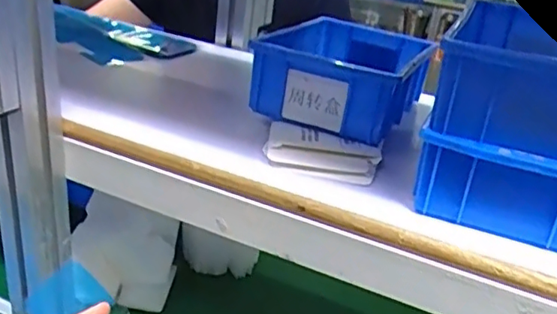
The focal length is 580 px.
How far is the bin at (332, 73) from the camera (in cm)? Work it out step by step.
Opposite edges: (249, 45), (420, 89)
Real size ≈ 16.6 cm
Size in the image = √((420 - 249)² + (89 - 45)²) = 177 px
Distance = focal length · real size / size in the image = 580 · 16.6 / 177 = 54.4 cm
